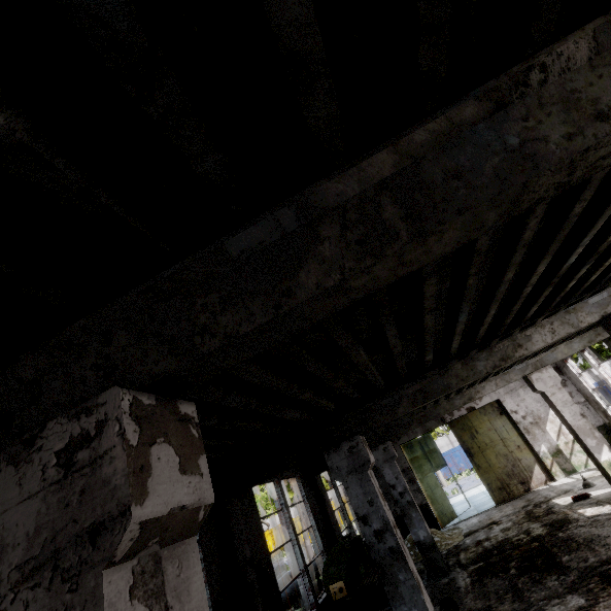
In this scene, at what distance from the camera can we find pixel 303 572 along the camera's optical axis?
9200 millimetres

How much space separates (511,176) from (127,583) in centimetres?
218

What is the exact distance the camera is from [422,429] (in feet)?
56.8

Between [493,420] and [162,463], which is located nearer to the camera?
[162,463]

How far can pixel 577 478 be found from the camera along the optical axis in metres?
13.9

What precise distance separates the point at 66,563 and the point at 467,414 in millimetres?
18966

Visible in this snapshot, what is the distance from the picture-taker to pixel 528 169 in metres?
1.36

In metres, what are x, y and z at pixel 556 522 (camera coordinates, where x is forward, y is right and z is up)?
(10.33, 7.66, -6.61)

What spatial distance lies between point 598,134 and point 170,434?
2.28 metres

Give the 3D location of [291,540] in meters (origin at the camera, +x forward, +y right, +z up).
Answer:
(9.54, -0.41, -6.63)

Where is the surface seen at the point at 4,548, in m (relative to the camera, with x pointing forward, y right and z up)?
(1.34, -1.20, -0.97)

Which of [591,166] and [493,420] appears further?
[493,420]

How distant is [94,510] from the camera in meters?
1.28

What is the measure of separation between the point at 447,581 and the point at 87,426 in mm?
12242

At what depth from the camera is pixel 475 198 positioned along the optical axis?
1389 millimetres

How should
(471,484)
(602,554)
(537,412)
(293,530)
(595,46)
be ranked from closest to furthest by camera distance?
(595,46)
(602,554)
(293,530)
(537,412)
(471,484)

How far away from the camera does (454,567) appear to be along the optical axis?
10589 millimetres

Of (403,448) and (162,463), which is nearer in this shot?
(162,463)

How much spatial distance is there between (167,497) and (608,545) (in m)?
10.8

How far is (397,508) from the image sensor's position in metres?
16.4

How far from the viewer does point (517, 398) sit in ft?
54.1

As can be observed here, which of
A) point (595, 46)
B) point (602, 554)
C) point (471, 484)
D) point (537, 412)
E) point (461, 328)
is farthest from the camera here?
point (471, 484)

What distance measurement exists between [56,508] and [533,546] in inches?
489
